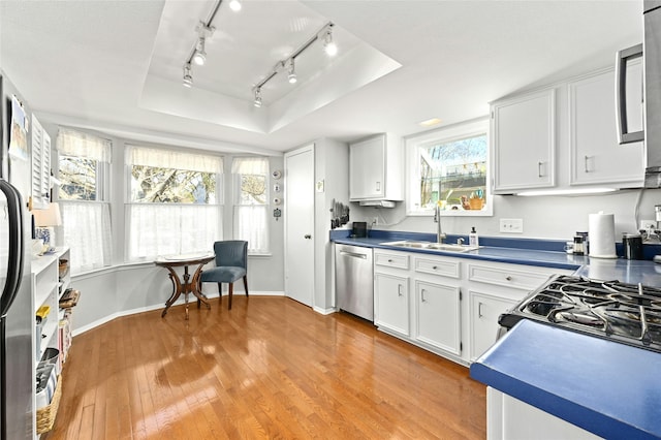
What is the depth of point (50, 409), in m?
1.56
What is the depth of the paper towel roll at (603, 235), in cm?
203.5
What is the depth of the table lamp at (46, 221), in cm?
237.9
